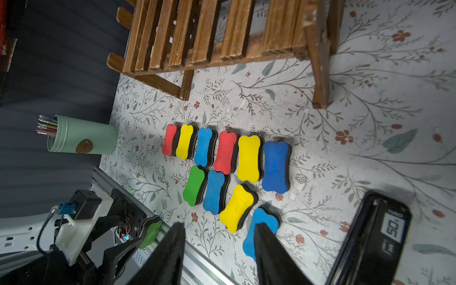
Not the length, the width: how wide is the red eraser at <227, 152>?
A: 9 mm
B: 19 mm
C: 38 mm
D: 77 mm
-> C
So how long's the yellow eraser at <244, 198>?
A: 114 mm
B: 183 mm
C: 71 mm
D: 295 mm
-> C
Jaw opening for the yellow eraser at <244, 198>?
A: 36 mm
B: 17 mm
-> A
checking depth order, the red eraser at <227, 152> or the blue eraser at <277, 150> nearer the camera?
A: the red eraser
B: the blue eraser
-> B
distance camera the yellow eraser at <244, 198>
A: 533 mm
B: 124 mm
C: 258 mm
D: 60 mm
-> C
